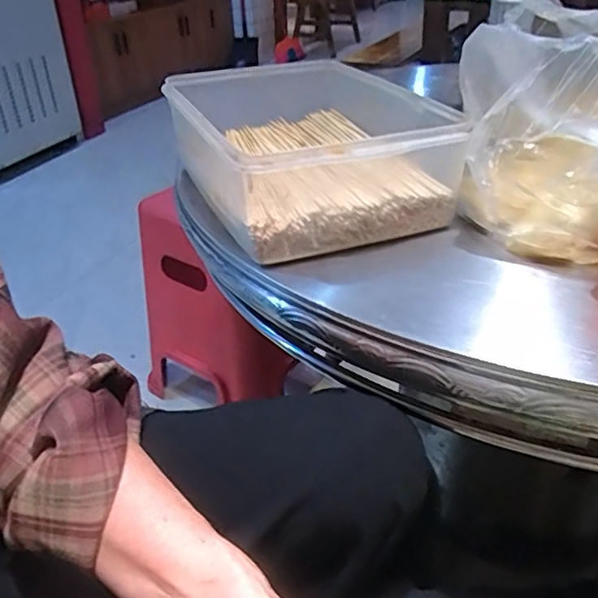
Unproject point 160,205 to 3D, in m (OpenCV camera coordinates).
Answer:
(-0.254, -0.170, 1.082)

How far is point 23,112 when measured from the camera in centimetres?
250.4

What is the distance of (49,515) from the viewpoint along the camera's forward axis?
0.300m

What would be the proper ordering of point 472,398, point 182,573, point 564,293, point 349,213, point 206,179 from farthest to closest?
point 206,179 > point 349,213 > point 564,293 > point 472,398 > point 182,573

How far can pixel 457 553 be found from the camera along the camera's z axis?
748mm

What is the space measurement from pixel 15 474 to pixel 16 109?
2550 mm

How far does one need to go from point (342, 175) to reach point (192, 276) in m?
0.679

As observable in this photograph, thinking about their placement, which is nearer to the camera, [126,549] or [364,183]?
[126,549]

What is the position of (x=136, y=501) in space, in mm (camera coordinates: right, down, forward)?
(-86, 108, 315)

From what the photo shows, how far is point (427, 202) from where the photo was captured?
18.38 inches

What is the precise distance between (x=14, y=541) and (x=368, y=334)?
23.1cm

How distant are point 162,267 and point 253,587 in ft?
3.107

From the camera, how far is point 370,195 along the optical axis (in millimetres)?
466

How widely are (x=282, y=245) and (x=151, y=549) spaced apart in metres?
0.226

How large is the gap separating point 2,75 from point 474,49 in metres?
2.510

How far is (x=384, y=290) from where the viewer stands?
41.3cm

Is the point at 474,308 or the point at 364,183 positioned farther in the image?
the point at 364,183

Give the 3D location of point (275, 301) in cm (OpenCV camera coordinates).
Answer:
(-1.7, 0.1, 43.1)

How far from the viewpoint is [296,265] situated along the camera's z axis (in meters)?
0.444

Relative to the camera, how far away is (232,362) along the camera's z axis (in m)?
1.153

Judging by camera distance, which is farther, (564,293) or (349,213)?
(349,213)

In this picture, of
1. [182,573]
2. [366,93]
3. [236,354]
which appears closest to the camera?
[182,573]

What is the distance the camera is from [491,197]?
0.428 metres
